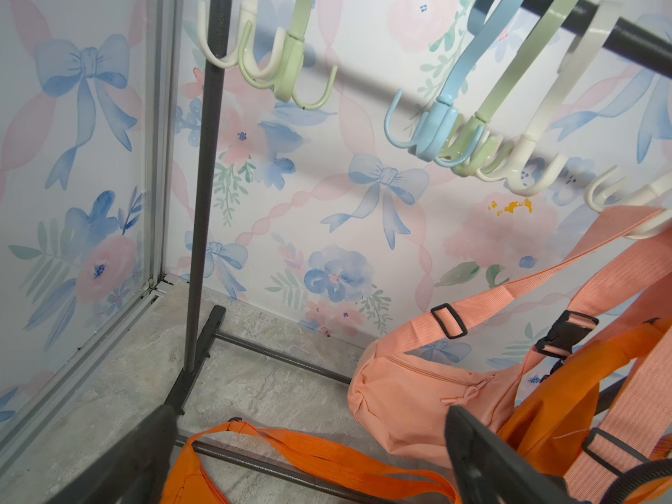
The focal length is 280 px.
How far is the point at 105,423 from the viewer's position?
0.37 meters

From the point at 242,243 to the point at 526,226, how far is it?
55.1 cm

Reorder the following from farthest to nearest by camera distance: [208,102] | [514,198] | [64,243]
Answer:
[514,198], [64,243], [208,102]

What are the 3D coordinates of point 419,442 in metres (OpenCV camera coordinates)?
(0.124, 0.271, 0.435)

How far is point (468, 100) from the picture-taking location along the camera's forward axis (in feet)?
1.51

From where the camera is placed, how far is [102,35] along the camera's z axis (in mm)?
320

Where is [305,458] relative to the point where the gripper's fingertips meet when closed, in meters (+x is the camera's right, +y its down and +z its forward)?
(-0.042, 0.255, 0.345)

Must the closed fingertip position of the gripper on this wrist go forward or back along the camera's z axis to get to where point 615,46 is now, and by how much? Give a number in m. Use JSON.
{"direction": "forward", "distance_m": 0.133}

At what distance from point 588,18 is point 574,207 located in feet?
1.33

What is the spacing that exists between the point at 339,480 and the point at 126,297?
0.53m

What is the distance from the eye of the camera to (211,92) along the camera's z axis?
0.784 ft

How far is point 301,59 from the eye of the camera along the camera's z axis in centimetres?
22.4

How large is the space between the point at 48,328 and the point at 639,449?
732 millimetres

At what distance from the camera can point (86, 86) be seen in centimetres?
32.0

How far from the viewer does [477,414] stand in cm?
43.7

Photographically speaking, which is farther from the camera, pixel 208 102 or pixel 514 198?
pixel 514 198

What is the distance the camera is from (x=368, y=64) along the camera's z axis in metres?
0.44

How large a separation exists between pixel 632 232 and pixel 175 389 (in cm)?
59.0

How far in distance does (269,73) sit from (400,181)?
0.34 metres

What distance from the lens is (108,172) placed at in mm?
401

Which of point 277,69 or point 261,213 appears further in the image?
point 261,213

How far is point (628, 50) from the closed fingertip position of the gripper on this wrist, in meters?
0.32

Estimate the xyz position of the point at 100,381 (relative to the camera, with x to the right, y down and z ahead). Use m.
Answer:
(-0.368, 0.189, 0.405)

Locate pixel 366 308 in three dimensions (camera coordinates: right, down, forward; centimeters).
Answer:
(6.5, 12.2, 65.8)

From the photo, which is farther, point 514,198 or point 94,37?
point 514,198

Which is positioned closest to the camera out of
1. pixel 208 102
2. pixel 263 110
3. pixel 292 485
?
pixel 208 102

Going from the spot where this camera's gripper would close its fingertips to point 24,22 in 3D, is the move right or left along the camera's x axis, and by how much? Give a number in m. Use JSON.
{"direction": "left", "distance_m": 0.277}
